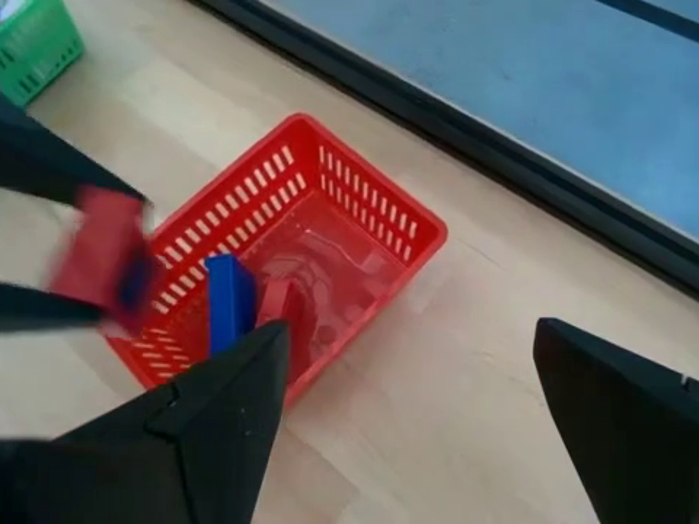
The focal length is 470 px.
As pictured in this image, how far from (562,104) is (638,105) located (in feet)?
0.68

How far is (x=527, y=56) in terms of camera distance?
1.36 meters

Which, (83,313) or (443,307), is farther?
(443,307)

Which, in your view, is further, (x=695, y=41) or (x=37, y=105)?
(x=695, y=41)

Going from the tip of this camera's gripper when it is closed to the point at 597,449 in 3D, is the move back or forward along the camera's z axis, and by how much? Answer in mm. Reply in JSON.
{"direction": "back", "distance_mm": 28}

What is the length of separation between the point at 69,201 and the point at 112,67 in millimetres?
266

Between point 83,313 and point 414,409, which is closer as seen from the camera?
point 83,313

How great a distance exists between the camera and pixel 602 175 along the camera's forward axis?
1.20 metres

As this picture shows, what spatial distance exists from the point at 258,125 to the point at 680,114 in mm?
1364

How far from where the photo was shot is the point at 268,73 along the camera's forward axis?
13.81 inches

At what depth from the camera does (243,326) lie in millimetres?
247

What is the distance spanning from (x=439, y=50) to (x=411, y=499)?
1412 millimetres

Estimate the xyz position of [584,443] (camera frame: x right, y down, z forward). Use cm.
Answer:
(4.3, 3.3, 8.4)

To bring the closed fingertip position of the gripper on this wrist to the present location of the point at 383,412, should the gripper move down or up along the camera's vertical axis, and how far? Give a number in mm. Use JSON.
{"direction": "down", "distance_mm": 64}

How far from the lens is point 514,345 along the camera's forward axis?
25.9 cm

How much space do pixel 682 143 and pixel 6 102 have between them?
1.48 metres

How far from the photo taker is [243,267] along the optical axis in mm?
271

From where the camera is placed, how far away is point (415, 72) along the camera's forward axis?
1377 millimetres

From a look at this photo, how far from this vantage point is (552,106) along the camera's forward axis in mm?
1288

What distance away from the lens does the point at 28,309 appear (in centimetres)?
12.9

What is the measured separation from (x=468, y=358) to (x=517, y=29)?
1.44 m

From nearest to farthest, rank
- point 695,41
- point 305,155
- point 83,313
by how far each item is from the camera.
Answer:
point 83,313 < point 305,155 < point 695,41

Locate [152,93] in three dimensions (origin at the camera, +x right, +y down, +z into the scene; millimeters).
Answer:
(-146, -125, 356)

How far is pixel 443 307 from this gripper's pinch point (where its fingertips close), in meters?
0.17

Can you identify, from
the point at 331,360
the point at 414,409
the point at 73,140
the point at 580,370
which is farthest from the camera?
the point at 73,140

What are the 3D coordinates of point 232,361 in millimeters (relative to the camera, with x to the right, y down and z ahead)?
(-20, 17, 82)

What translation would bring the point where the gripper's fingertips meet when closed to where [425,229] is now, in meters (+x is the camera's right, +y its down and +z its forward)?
(0.022, -0.034, 0.125)
